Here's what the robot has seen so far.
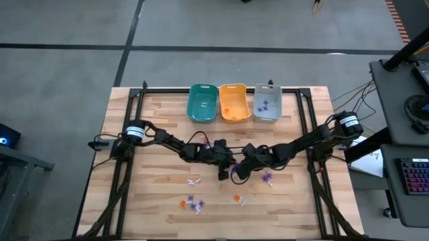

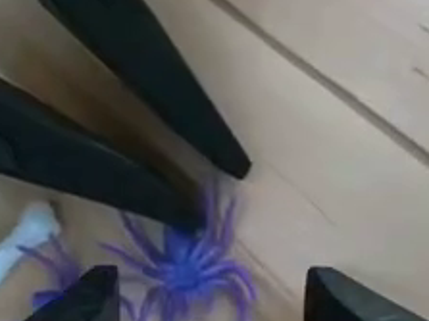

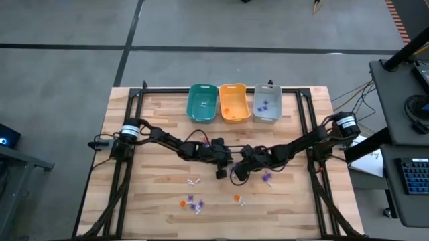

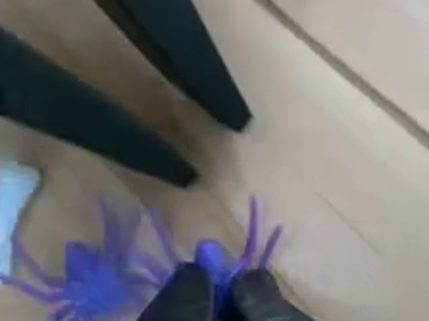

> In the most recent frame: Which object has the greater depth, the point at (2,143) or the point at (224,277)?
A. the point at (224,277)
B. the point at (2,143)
B
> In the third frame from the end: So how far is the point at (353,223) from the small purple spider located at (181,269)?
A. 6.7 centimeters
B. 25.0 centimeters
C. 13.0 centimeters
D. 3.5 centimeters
D
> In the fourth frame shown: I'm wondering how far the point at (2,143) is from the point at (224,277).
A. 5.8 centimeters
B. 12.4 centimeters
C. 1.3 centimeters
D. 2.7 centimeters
A
